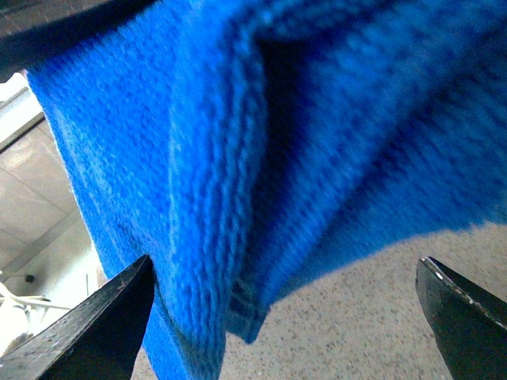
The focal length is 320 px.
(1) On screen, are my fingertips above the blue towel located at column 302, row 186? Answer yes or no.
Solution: no
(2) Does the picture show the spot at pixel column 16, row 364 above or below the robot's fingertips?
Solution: below
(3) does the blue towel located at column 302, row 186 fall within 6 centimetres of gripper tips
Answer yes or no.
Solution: yes
